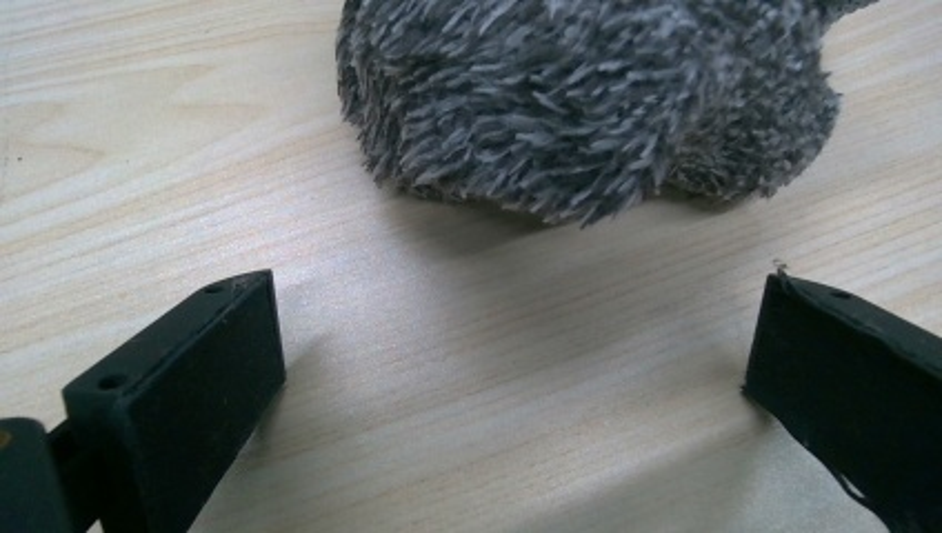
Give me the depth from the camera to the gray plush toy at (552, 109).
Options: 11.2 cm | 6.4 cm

6.4 cm

